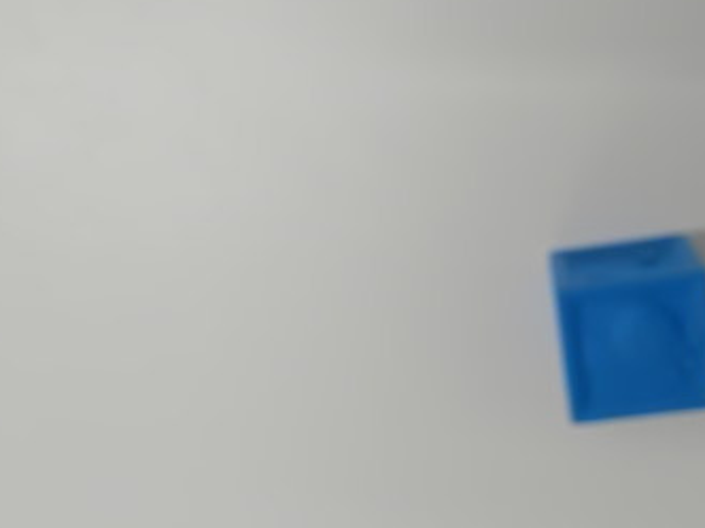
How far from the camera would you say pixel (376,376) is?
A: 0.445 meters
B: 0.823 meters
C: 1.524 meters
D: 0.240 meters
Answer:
A
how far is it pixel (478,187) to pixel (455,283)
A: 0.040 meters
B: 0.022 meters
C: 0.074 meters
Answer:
A
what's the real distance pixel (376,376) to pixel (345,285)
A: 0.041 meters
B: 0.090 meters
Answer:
A
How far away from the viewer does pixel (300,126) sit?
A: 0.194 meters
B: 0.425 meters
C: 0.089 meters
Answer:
B
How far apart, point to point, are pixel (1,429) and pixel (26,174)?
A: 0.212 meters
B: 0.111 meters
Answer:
B
